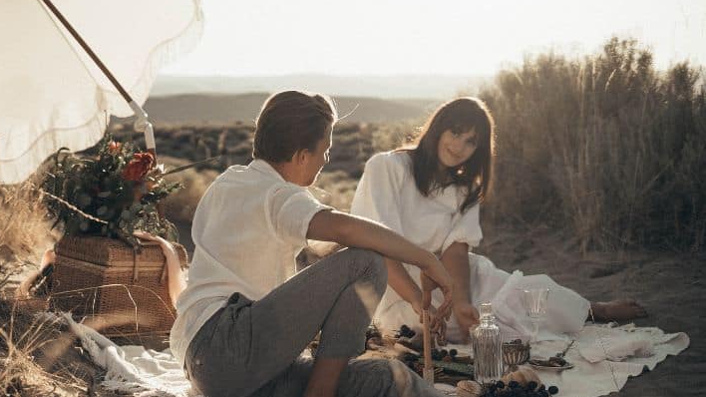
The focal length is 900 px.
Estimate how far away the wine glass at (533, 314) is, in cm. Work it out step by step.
Edge pixels: (529, 287), (535, 341)
Real size ≈ 25.5 cm
Apparent size = √((535 - 529)² + (341 - 287)²) = 54 px
Depth = focal length · real size / apparent size = 900 · 25.5 / 54 = 425.0 cm
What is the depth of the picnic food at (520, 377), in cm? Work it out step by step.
Edge pixels: (502, 379), (543, 383)
Real size ≈ 17.0 cm
Apparent size = √((543 - 502)² + (383 - 379)²) = 41 px
Depth = focal length · real size / apparent size = 900 · 17.0 / 41 = 373.2 cm
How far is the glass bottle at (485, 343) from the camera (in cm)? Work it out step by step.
Edge pixels: (483, 303), (490, 383)
Real size ≈ 34.7 cm
Apparent size = √((490 - 483)² + (383 - 303)²) = 80 px
Depth = focal length · real size / apparent size = 900 · 34.7 / 80 = 390.4 cm
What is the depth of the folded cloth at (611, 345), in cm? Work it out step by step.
Edge pixels: (576, 347), (653, 342)
Real size ≈ 36.8 cm
Apparent size = √((653 - 576)² + (347 - 342)²) = 77 px
Depth = focal length · real size / apparent size = 900 · 36.8 / 77 = 430.1 cm
